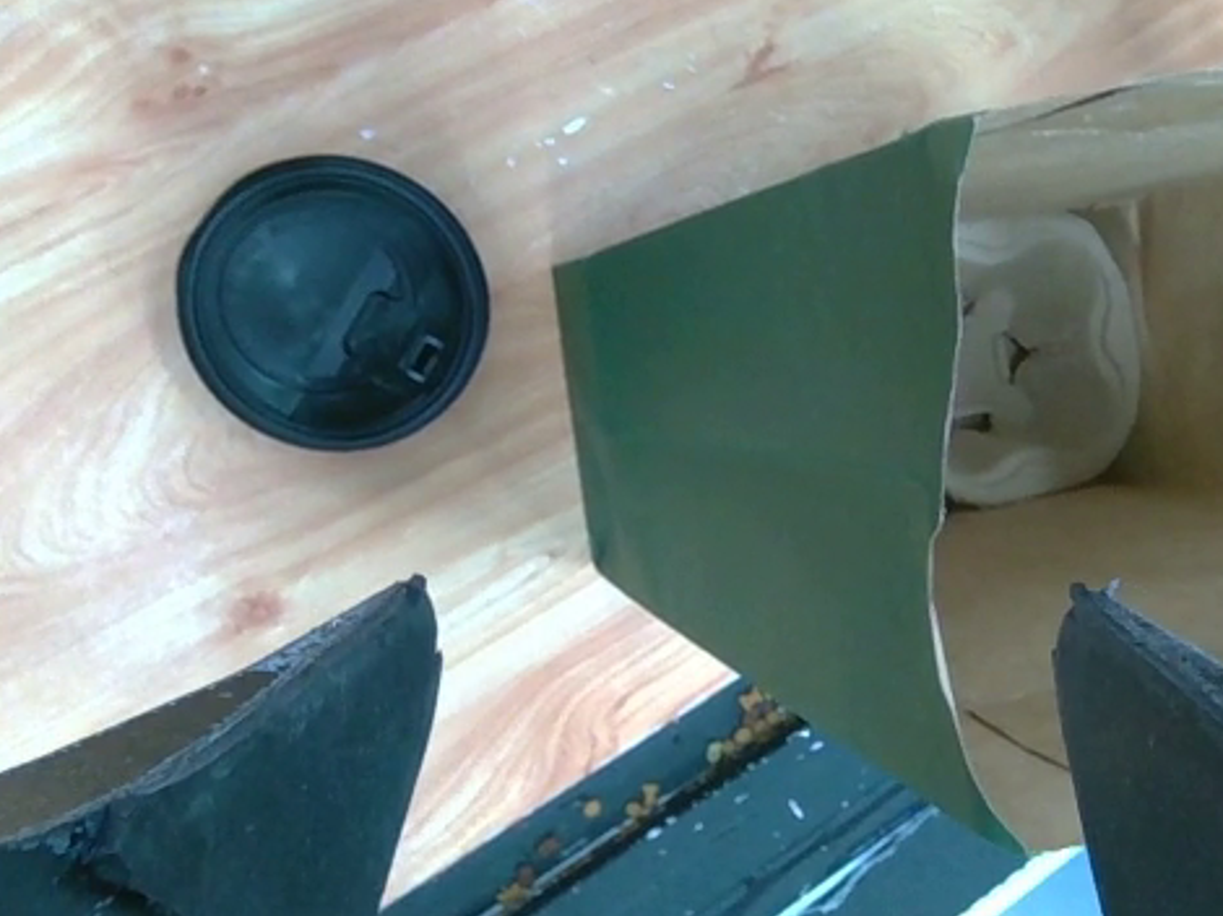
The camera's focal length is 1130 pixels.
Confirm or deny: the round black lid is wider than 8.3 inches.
nope
